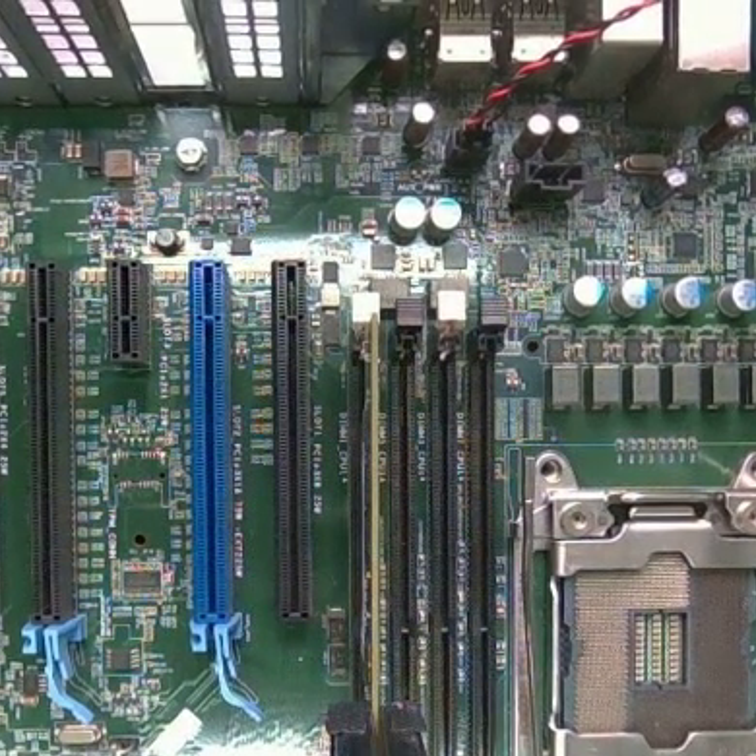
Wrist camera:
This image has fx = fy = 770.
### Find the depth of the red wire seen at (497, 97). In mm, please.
174mm

